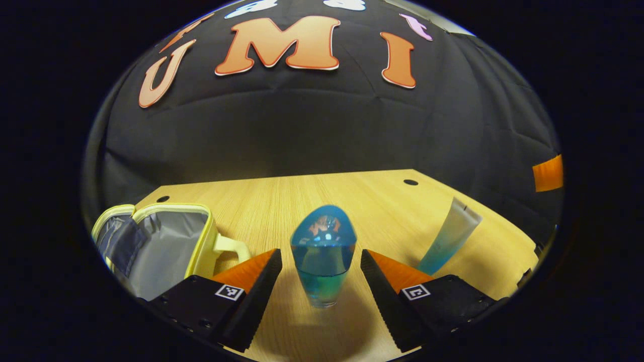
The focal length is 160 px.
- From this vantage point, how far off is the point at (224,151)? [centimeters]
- 41 cm
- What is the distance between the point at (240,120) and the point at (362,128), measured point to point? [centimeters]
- 36 cm
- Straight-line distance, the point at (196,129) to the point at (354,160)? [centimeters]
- 53 cm
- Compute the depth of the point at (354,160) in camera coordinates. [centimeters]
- 52 cm
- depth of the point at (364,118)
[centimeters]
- 45 cm
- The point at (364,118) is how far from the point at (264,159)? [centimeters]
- 33 cm
